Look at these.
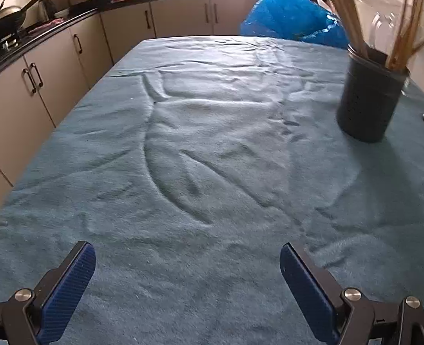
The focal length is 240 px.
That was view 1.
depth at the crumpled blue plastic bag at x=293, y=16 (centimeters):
68
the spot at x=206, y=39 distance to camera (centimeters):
51
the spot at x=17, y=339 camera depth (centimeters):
4
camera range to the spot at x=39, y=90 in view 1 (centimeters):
84
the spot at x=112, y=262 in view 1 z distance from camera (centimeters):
16
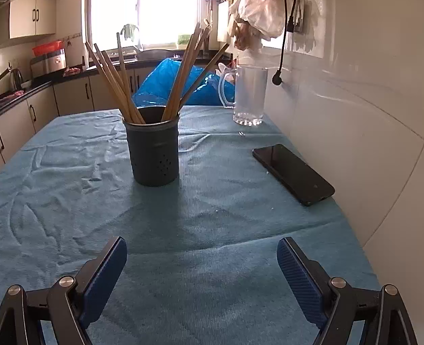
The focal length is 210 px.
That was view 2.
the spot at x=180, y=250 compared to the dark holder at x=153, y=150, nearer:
spot at x=180, y=250
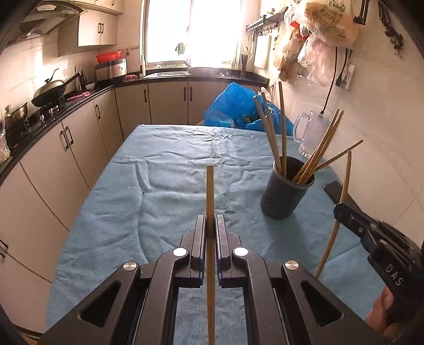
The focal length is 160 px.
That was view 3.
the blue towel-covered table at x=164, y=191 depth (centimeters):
33
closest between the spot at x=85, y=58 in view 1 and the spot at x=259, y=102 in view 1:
spot at x=259, y=102 in view 1
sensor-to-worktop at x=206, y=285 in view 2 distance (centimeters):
18
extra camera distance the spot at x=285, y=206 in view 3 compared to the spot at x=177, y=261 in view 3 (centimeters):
20
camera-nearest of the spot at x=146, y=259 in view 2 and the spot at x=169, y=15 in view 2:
spot at x=146, y=259 in view 2
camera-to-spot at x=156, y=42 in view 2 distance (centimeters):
172
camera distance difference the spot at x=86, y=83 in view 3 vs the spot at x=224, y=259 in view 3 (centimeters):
104
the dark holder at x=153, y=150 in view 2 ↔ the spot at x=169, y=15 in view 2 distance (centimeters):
202
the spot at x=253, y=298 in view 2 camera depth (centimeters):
17
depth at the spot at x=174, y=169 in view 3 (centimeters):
38
